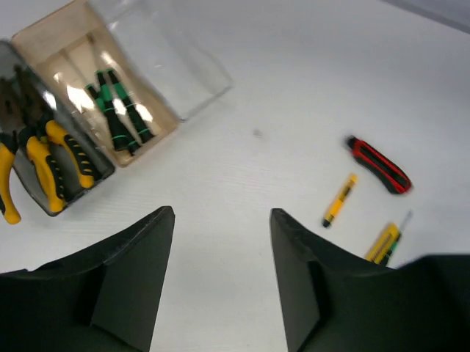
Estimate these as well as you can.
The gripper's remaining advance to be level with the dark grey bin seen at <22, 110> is 169 millimetres.
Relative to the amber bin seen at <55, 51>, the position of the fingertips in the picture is lower.
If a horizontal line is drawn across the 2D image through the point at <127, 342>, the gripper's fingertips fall above it.
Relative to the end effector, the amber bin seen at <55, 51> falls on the left.
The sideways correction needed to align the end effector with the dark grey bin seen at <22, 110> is 220 millimetres to the left.
